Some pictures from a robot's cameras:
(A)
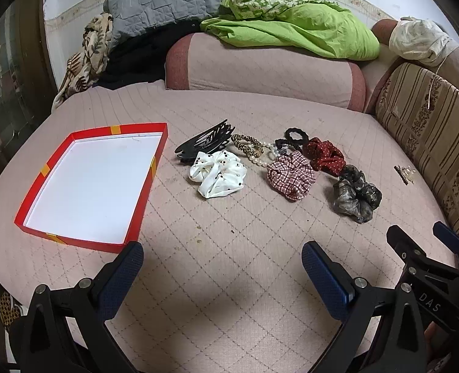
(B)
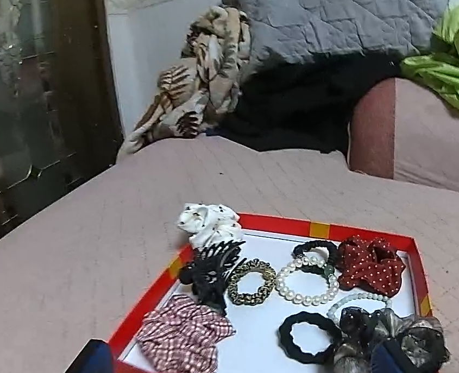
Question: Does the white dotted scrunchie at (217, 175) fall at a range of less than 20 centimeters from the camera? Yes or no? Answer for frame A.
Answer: No

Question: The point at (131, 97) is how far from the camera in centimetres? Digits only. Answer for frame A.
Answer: 50.7

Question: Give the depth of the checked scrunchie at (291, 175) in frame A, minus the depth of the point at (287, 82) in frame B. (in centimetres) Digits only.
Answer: -52.3

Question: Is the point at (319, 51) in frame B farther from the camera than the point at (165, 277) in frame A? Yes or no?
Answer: Yes

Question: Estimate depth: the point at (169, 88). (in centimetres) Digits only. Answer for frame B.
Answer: 85.7

